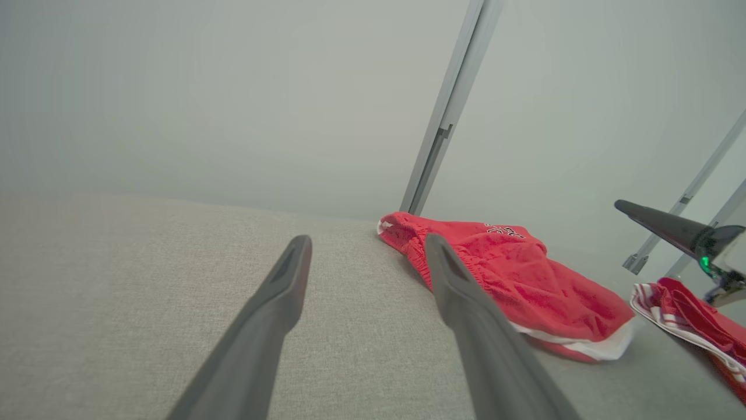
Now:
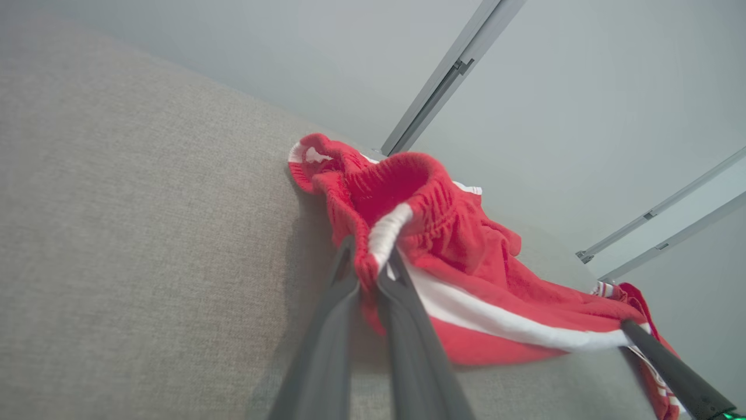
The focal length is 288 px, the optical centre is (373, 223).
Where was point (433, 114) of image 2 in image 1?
[434, 175]
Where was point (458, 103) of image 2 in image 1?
[452, 160]
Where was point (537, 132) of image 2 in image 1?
[533, 161]
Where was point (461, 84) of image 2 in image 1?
[449, 145]
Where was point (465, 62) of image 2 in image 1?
[445, 128]
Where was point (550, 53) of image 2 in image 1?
[516, 97]
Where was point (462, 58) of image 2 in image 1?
[442, 126]
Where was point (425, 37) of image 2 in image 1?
[406, 121]
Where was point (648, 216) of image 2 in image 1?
[684, 200]
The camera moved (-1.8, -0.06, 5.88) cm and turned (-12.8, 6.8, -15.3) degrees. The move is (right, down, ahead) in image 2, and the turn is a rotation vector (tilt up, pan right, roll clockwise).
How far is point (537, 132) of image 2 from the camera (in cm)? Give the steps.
In image 1: (533, 161)
Lens distortion: small
Without the rotation = (533, 161) rotated by (12.8, -6.8, 15.3) degrees = (518, 137)
Shift in x = 518 - 537 = -19 px
Pixels from centre = 518 - 373 = 145 px
Depth = (focal length · move right - pixels from centre · move ahead) / shift = (288 · (-1.8) - 145 · 5.88) / (-19) = (-518.4 - 852.6) / (-19) = -1371 / (-19) = 72.2 cm
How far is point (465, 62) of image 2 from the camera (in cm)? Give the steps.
In image 1: (445, 128)
Lens distortion: small
Without the rotation = (445, 128) rotated by (12.8, -6.8, 15.3) degrees = (448, 75)
Shift in x = 448 - 465 = -17 px
Pixels from centre = 448 - 373 = 75 px
Depth = (focal length · move right - pixels from centre · move ahead) / shift = (288 · (-1.8) - 75 · 5.88) / (-17) = (-518.4 - 441) / (-17) = -959.4 / (-17) = 56.4 cm
